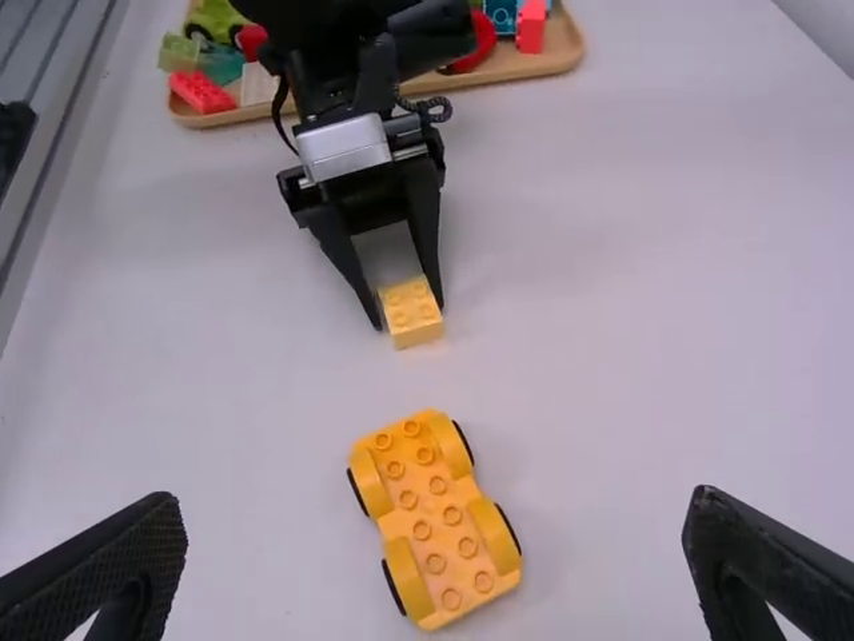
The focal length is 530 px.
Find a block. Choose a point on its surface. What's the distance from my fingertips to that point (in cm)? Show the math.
Where the fingertips would meet: at (432, 518), depth ≈ 9.5 cm
Block: at (414, 314), depth ≈ 31.5 cm
Forward = object depth - fingertip depth = 31.5 - 9.5 = 22.0 cm
Right of the fingertips ≈ -0.9 cm
Down from the fingertips ≈ -4.2 cm
Distance = √(forward² + right² + down²) = √(22.0² + (-0.9)² + (-4.2)²) = 22.4 cm
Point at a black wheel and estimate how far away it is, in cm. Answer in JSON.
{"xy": [387, 573], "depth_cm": 23.5}
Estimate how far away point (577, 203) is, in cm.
37.8
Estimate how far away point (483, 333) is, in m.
0.33
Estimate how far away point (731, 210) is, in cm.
36.4
